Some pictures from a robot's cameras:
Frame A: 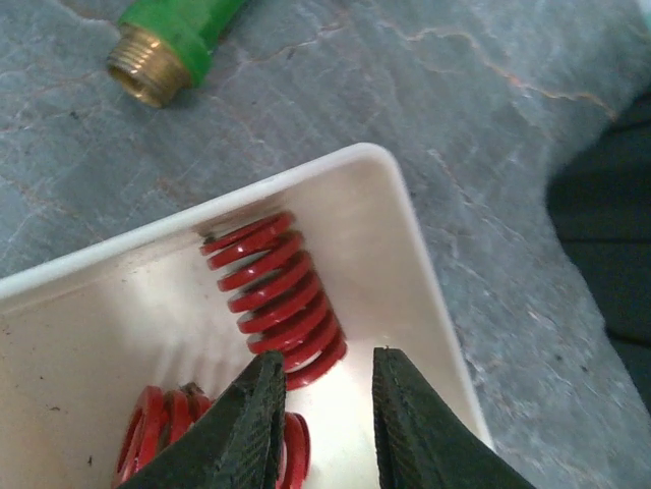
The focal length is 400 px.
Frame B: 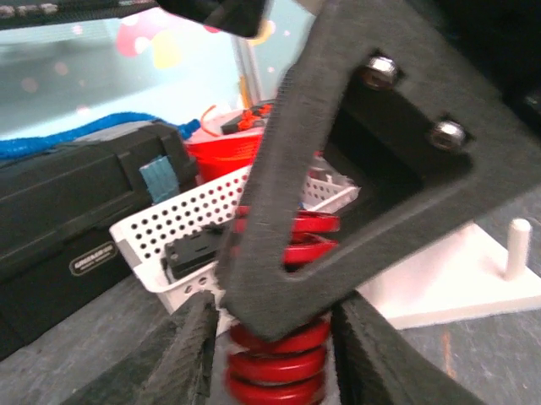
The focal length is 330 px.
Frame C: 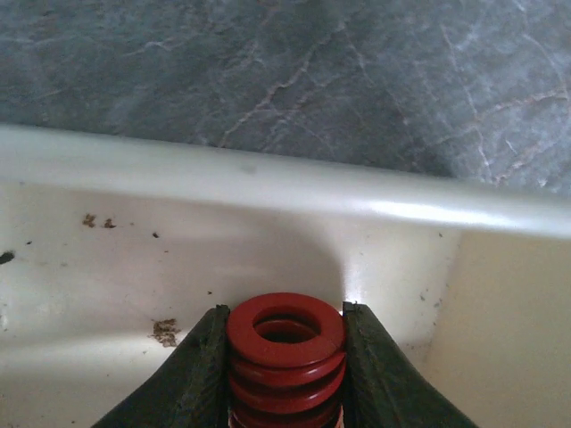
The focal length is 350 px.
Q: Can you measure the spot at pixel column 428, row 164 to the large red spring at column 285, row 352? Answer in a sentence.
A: Between the spot at pixel column 428, row 164 and the large red spring at column 285, row 352, the distance is 6.4 cm.
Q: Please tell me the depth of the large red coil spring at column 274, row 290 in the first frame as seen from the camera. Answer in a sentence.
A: The photo places the large red coil spring at column 274, row 290 in the first frame at a depth of 11.1 cm.
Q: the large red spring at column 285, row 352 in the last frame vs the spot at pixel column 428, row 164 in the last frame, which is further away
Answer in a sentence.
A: When the large red spring at column 285, row 352 in the last frame and the spot at pixel column 428, row 164 in the last frame are compared by camera distance, the farther is the spot at pixel column 428, row 164 in the last frame.
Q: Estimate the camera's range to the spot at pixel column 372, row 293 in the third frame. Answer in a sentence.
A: The spot at pixel column 372, row 293 in the third frame is at a depth of 10.6 cm.
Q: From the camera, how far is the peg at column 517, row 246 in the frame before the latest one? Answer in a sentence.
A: Along the camera's viewing axis, the peg at column 517, row 246 in the frame before the latest one is 27.9 cm out.
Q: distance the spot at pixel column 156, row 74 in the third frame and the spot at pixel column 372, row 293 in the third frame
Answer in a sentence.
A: The real-world distance between the spot at pixel column 156, row 74 in the third frame and the spot at pixel column 372, row 293 in the third frame is approximately 8.5 cm.
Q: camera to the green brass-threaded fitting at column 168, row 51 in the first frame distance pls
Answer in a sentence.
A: From the lens, the green brass-threaded fitting at column 168, row 51 in the first frame is about 11.4 cm away.
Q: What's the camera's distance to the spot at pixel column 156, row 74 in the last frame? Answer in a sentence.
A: The spot at pixel column 156, row 74 in the last frame is at a depth of 8.4 cm.
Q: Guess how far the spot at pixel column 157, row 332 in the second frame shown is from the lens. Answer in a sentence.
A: From the look of it, the spot at pixel column 157, row 332 in the second frame shown is 7.2 cm from the camera.
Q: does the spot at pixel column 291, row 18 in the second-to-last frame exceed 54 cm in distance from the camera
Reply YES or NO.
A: YES
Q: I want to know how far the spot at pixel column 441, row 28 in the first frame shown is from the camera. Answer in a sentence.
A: From where the picture was taken, the spot at pixel column 441, row 28 in the first frame shown is about 18.4 cm away.
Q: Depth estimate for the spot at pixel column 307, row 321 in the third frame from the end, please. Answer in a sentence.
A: The spot at pixel column 307, row 321 in the third frame from the end lies at roughly 11.5 cm from the camera.
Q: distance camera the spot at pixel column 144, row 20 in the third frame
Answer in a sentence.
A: The spot at pixel column 144, row 20 in the third frame sits 8.1 cm from the camera.
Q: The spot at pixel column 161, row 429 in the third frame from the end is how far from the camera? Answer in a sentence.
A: The camera depth at the spot at pixel column 161, row 429 in the third frame from the end is 10.4 cm.
